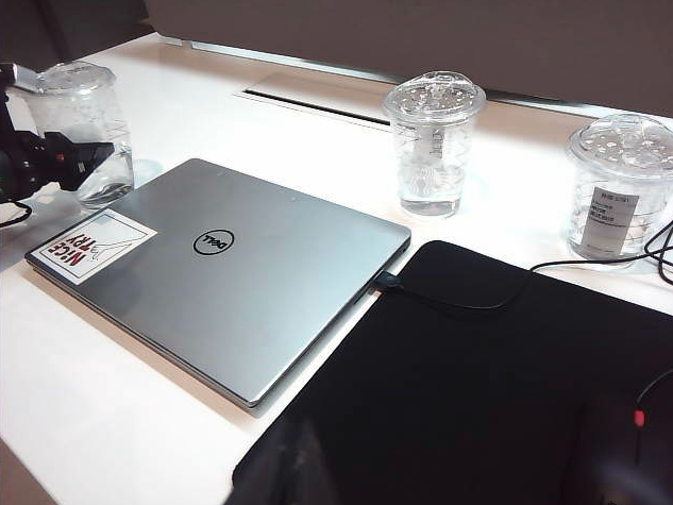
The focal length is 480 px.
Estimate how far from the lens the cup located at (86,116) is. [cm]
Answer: 51.4 cm
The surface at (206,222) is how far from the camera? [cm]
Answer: 50.9 cm
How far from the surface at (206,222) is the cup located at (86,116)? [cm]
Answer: 16.9 cm
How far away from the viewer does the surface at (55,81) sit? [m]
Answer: 0.504 m
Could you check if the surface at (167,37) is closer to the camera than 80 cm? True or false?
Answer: false
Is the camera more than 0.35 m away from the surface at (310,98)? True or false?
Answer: true
